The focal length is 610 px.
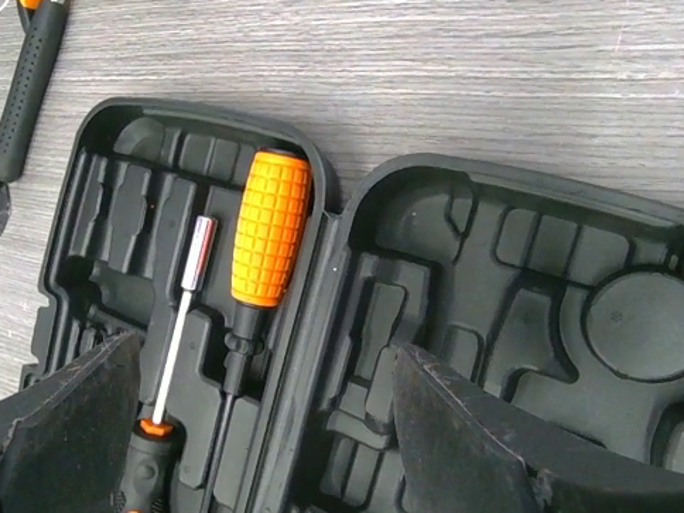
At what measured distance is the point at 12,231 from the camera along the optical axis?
358 mm

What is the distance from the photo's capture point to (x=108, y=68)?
32.7cm

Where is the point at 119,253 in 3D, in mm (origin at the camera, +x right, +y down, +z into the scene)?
(-108, -1, 287)

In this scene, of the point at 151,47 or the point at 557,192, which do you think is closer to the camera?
the point at 557,192

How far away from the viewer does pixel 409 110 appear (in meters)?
0.259

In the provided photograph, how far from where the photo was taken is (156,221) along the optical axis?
0.283 metres

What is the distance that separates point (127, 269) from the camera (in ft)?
0.935

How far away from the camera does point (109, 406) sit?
11.5cm

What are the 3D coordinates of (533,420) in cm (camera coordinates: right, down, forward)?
(2.9, 2.6, 9.7)

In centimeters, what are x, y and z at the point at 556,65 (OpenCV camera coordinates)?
(7.8, -7.0, 23.8)

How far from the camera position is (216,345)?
0.887 feet

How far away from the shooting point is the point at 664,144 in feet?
0.731

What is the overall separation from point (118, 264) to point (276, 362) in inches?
3.93

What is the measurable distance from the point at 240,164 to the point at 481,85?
0.356 ft

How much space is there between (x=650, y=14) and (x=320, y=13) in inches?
5.08

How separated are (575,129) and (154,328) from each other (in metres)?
0.195

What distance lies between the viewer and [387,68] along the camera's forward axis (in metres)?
0.263

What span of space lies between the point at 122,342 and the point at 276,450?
13.0 cm

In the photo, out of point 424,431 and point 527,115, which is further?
point 527,115

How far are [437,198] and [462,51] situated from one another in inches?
2.35

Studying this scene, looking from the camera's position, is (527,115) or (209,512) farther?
(209,512)

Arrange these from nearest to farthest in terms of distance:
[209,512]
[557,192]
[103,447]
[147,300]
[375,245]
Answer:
1. [103,447]
2. [557,192]
3. [375,245]
4. [209,512]
5. [147,300]

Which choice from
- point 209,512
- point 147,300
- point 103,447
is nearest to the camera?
point 103,447
